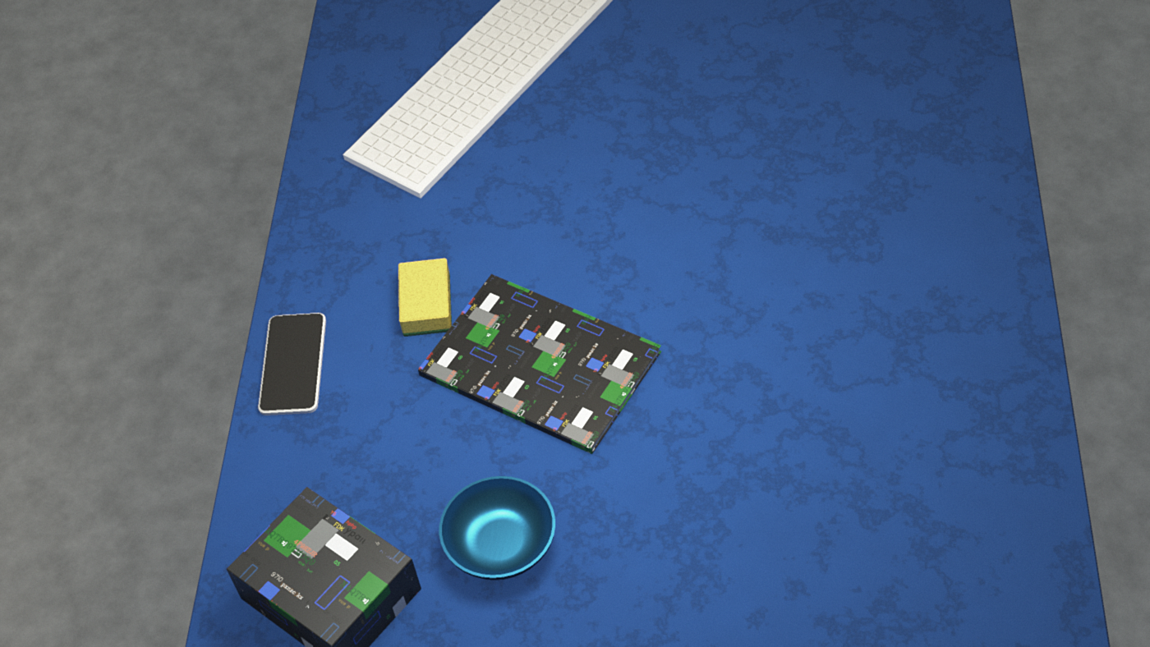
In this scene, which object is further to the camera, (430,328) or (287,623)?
(430,328)

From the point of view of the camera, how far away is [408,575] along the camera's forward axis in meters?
1.819

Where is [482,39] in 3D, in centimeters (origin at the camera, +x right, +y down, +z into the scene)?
(-12.7, -39.1, 235.4)

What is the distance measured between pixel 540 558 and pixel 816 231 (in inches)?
22.62

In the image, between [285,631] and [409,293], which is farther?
[409,293]

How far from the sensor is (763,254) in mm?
2105

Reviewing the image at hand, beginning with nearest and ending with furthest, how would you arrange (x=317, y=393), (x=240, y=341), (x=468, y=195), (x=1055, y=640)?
1. (x=1055, y=640)
2. (x=317, y=393)
3. (x=468, y=195)
4. (x=240, y=341)

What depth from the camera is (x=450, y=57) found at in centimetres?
233.7

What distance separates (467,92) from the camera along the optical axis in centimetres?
229.4

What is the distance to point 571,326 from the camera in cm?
204.6

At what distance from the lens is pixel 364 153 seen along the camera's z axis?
2.243 m

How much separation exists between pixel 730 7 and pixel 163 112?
5.529ft

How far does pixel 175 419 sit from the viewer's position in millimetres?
3163

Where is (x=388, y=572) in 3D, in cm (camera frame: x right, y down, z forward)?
(-19.6, 26.2, 179.9)

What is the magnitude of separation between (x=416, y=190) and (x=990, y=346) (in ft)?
2.441

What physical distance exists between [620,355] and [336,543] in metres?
0.412

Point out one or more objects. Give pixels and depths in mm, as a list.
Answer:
- book [540, 362]: 2018 mm
- phone [292, 364]: 2051 mm

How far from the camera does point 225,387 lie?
3.198m
